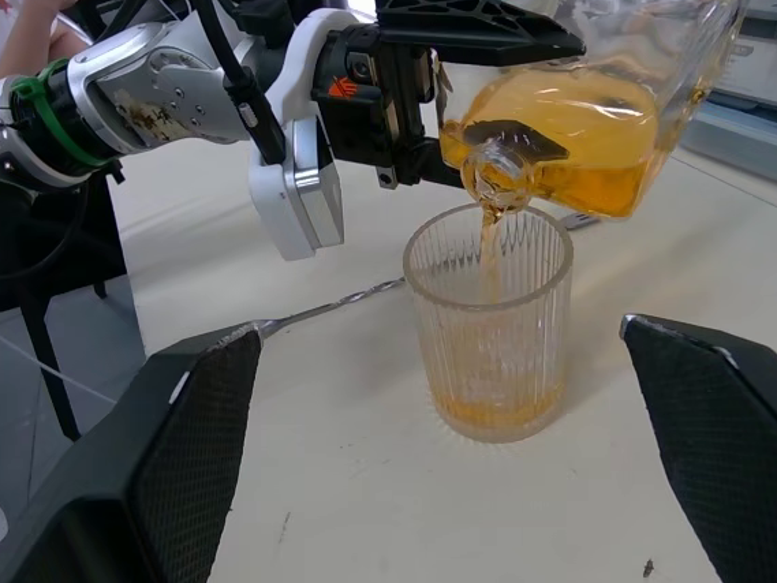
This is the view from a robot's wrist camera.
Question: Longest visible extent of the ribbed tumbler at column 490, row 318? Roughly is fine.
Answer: About 11 cm.

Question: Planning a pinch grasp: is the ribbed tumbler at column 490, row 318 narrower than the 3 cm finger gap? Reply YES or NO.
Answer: NO.

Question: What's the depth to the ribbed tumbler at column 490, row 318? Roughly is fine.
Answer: About 20 cm.

